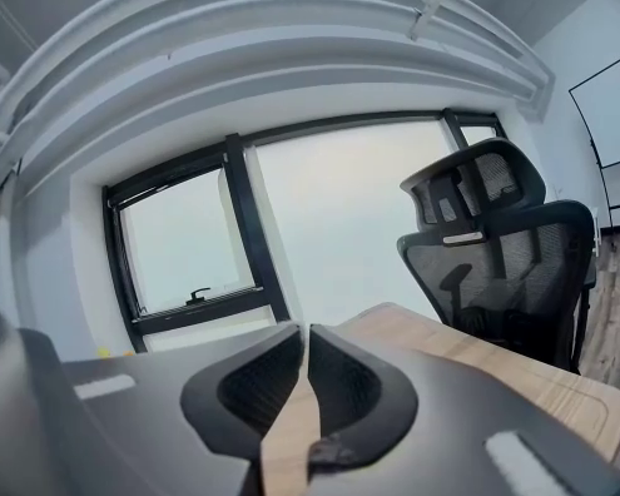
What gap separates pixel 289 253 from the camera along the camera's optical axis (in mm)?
1026

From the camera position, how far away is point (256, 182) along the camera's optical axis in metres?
0.980

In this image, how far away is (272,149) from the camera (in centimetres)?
101.6

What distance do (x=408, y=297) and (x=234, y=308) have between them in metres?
1.027

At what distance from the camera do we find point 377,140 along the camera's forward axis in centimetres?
110.8

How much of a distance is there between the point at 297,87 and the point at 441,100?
1138 mm

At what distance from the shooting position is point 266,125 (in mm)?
935

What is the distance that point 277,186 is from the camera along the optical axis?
1020 mm

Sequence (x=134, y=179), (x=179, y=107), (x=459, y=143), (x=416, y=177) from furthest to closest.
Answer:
(x=459, y=143), (x=134, y=179), (x=179, y=107), (x=416, y=177)

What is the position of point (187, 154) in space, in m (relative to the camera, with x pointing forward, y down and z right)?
(0.900, -0.533, -0.716)

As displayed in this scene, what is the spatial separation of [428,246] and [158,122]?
47.12 inches

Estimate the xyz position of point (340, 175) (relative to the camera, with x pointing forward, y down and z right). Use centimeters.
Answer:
(106.8, -42.8, 18.1)

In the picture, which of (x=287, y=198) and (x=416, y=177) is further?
(x=287, y=198)

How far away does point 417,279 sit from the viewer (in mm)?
589

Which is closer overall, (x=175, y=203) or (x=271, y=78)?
(x=271, y=78)

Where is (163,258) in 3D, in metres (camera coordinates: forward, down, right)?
(0.944, 0.077, -0.857)

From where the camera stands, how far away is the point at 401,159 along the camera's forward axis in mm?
1128

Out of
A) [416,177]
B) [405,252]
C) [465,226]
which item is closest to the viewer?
[465,226]

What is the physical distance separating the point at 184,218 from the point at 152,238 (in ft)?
0.832

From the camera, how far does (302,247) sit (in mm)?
1035

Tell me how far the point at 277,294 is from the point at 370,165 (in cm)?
94.0

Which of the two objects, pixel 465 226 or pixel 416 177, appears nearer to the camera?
pixel 465 226

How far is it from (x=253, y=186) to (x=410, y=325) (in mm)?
943
